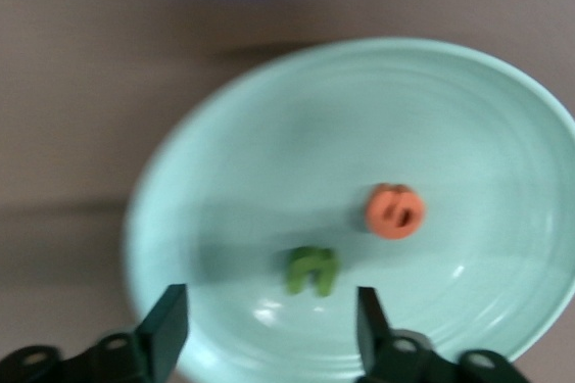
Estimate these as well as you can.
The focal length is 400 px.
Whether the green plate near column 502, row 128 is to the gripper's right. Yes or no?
Yes.
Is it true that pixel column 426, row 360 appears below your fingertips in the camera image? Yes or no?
Yes.
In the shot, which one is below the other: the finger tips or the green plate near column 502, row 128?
The finger tips appear below the green plate near column 502, row 128 in the shot.
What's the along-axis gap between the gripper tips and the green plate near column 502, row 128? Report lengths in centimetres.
0.6 centimetres along the approach axis.
